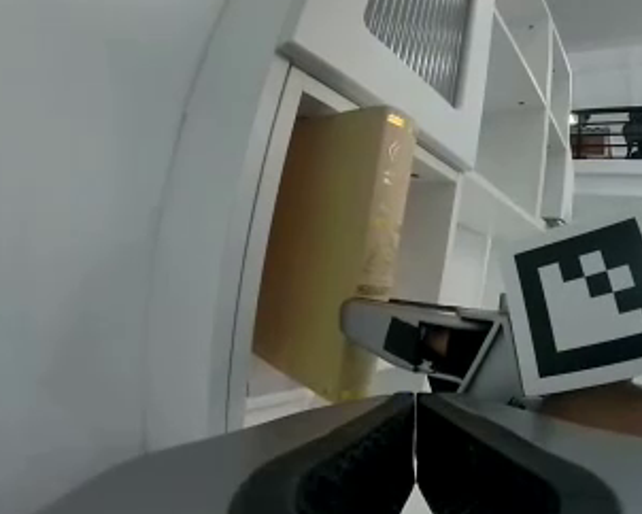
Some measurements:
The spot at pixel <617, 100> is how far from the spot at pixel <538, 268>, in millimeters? 4816 millimeters or so.
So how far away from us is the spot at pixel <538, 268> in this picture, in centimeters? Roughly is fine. 10 centimeters or so.
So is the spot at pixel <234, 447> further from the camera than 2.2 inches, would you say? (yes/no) yes
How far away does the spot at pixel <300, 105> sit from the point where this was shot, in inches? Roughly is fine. Around 10 inches.
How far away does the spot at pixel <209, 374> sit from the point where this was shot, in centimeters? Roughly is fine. The depth is 23 centimeters.
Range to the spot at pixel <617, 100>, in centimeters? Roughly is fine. The spot at pixel <617, 100> sits about 265 centimeters away.
